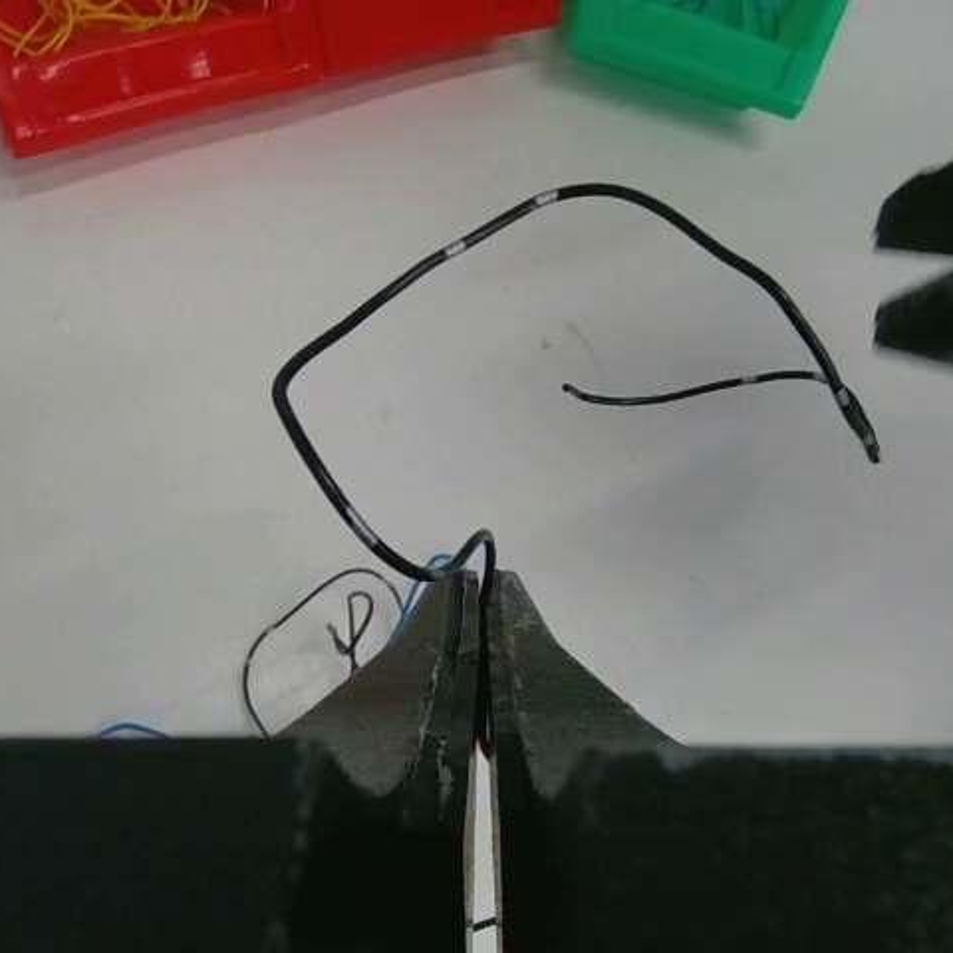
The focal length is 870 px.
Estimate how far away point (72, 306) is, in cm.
31.0
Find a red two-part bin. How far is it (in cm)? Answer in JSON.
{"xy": [122, 80], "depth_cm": 30.3}
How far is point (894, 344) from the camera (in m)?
0.191
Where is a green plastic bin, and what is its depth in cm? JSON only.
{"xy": [737, 50], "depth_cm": 39.4}
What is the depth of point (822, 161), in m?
0.448
